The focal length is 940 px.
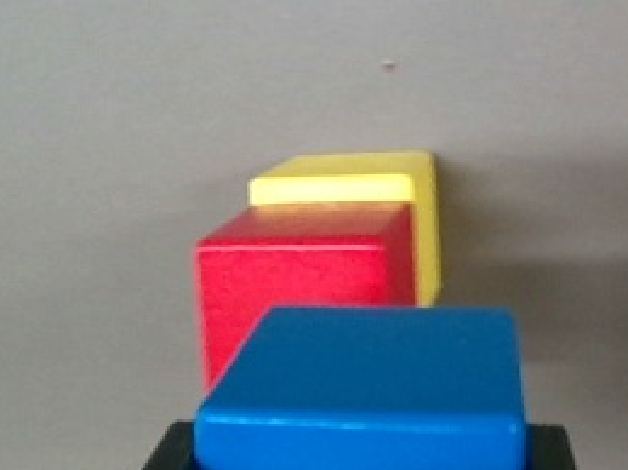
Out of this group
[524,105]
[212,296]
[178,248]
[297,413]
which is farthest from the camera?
[178,248]

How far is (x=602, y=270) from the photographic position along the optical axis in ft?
1.02

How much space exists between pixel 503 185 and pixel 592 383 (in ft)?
0.25

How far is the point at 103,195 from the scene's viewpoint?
0.35 m

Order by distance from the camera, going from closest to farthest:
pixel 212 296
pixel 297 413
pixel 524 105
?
pixel 297 413
pixel 212 296
pixel 524 105

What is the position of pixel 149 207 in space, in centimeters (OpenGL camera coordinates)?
(-5.8, 1.1, -34.7)

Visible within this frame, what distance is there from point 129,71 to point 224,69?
3.5cm

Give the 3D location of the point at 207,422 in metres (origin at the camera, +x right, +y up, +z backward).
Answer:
(-0.015, -0.028, -0.147)

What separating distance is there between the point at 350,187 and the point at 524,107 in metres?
0.07

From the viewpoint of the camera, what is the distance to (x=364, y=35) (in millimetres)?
313

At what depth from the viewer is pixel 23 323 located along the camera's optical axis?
0.37 metres

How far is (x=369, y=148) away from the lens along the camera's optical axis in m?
0.32

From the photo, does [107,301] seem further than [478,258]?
Yes

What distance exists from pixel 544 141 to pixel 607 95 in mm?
26

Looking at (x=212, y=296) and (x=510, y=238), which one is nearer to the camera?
(x=212, y=296)

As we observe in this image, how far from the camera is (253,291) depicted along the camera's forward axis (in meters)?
0.24

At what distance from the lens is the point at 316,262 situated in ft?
0.76

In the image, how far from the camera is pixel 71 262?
0.36 metres

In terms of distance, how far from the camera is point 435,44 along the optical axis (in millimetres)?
308

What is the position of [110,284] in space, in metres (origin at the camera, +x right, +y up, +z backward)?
(-0.073, -0.017, -0.358)

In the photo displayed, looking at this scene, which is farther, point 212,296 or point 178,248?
point 178,248

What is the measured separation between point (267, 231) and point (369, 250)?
1.25 inches
